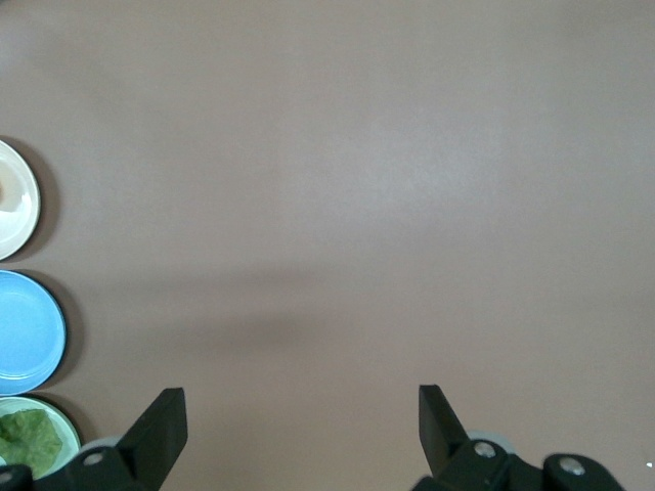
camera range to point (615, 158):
58.4 cm.
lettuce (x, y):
(23, 435)
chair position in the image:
Chair not visible.
